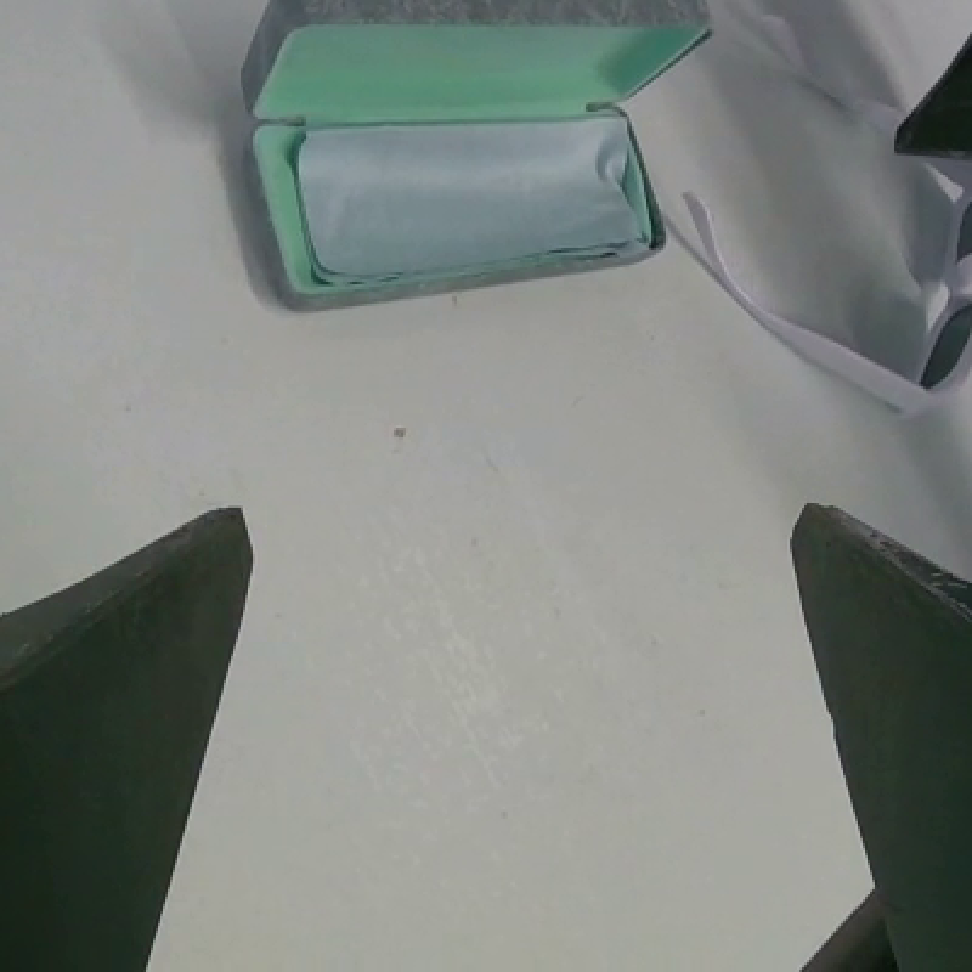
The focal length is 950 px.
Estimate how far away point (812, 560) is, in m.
0.140
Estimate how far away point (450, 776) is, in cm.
31.3
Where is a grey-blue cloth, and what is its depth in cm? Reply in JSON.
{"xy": [404, 200], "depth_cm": 35.7}
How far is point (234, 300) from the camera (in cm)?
32.2
